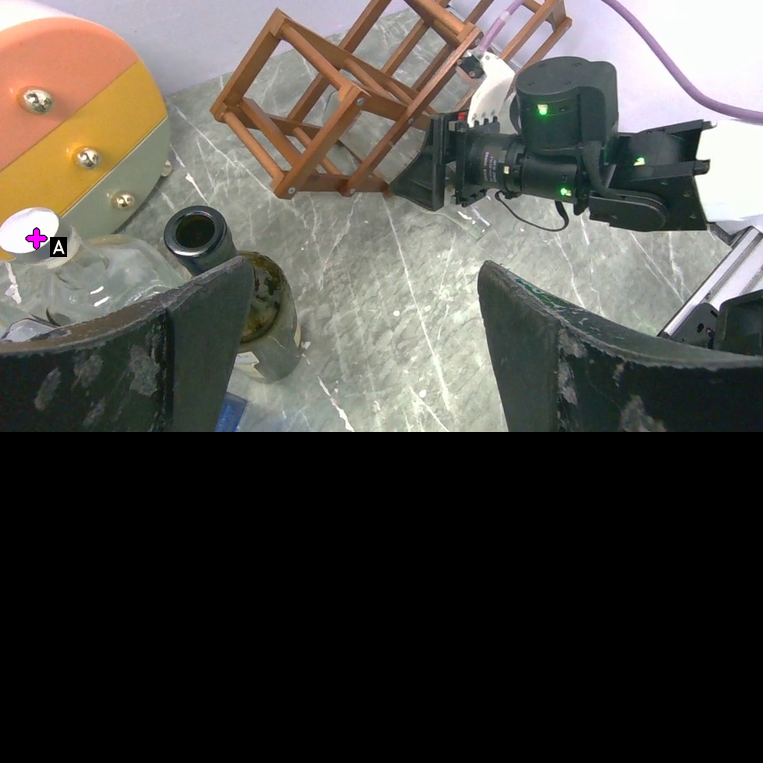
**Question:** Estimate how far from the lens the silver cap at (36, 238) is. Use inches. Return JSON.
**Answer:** {"result_in": 9}

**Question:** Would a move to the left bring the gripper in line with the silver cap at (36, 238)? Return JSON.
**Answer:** {"result": true}

